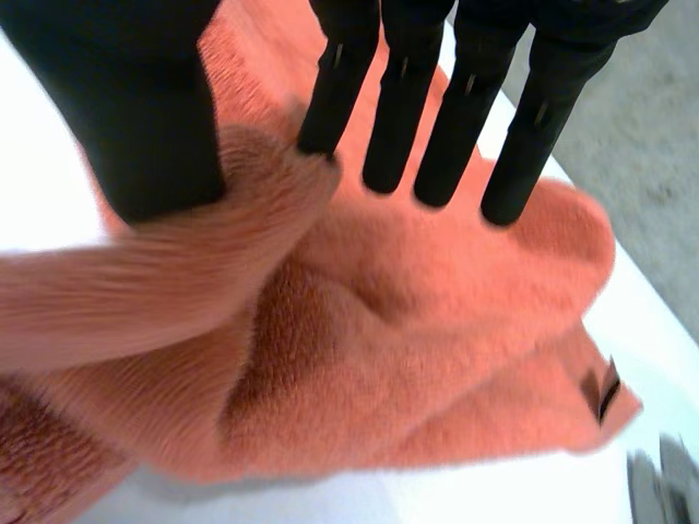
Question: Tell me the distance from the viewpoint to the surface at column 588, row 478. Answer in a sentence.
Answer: The surface at column 588, row 478 sits about 23.3 cm away.

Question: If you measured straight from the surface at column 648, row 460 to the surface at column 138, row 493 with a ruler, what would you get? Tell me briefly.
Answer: 29.6 cm or so.

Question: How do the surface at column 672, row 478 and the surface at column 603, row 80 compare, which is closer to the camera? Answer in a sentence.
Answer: That's the surface at column 672, row 478.

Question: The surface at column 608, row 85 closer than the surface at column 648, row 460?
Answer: No.

